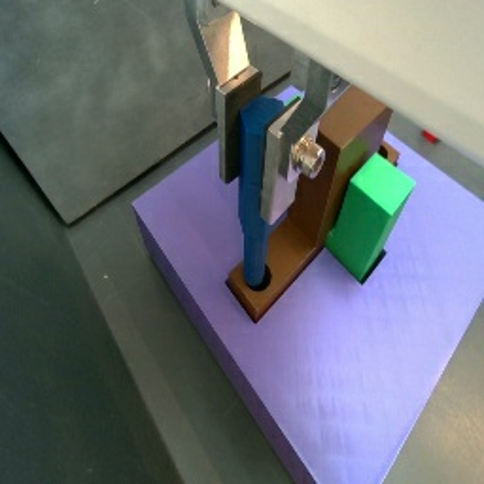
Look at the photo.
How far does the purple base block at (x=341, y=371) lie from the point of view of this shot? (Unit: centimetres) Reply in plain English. 18.9 cm, roughly.
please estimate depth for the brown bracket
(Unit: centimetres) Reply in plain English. 17.2 cm or so.
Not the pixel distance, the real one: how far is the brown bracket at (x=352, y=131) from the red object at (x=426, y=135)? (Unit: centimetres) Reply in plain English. That's roughly 27.5 cm.
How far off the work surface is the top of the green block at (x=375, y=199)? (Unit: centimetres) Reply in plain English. Its top is 10.9 cm up.
